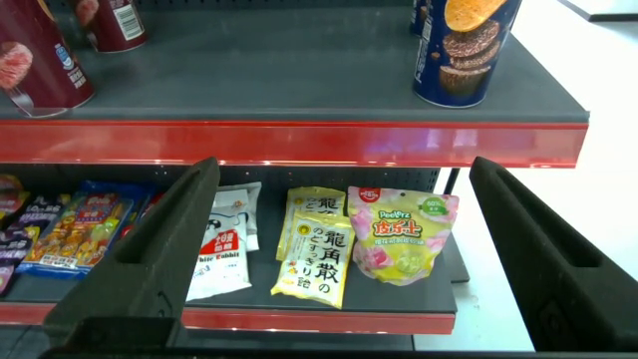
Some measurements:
What does the snack bags measure lengthwise (metres)?
=> 0.182 m
Am I right that the snack bags is wider than 0.24 m?
=> No
